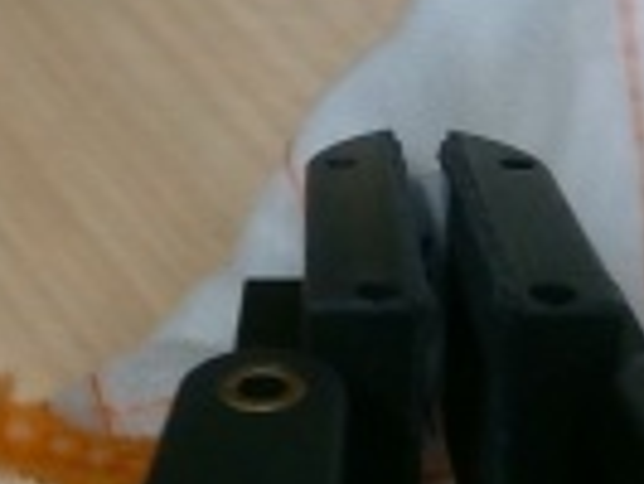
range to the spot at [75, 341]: 116 millimetres
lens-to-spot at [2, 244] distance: 121 millimetres
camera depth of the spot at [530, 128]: 97 millimetres
